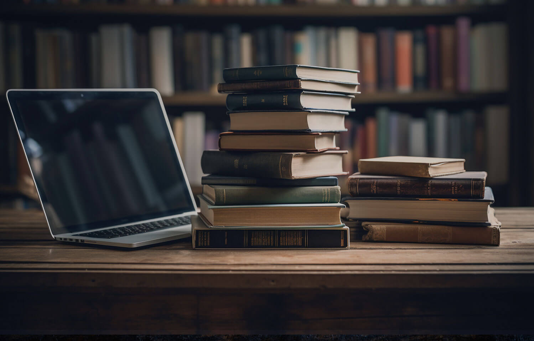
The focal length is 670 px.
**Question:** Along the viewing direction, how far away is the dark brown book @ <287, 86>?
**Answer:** 1004 millimetres

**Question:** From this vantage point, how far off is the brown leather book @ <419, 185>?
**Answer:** 999 millimetres

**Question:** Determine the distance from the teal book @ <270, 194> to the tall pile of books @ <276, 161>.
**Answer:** 50 millimetres

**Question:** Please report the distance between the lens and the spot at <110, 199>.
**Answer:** 1096 millimetres

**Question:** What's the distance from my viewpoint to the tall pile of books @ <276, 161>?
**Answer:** 977 millimetres

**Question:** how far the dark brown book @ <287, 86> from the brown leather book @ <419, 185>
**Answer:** 247 millimetres

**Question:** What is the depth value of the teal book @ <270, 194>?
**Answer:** 985 millimetres

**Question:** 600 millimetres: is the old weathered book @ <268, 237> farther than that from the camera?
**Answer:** Yes

